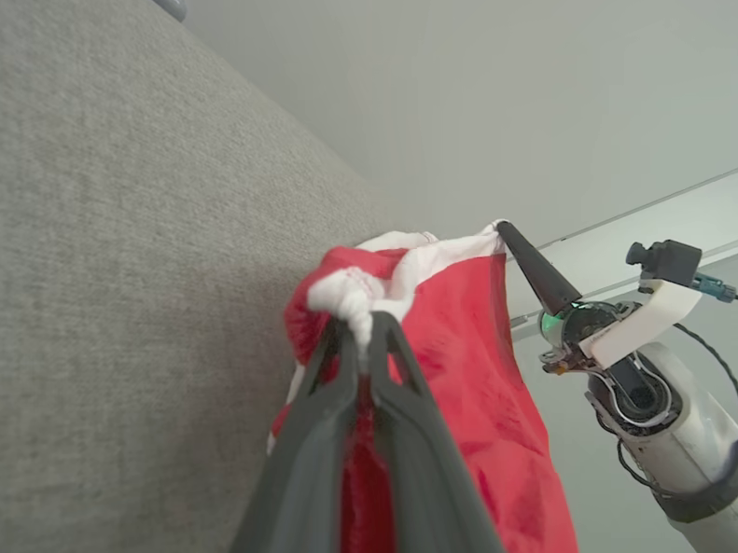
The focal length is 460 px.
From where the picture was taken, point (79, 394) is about 8.3 centimeters away.
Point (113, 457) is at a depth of 8.4 centimeters.
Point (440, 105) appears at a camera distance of 66.7 centimeters.
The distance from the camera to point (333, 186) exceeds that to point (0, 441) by 17.6 centimeters.
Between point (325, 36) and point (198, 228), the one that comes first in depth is point (198, 228).
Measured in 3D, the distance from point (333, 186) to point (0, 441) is 19.5 centimeters.
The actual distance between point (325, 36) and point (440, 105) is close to 20.5 centimeters.
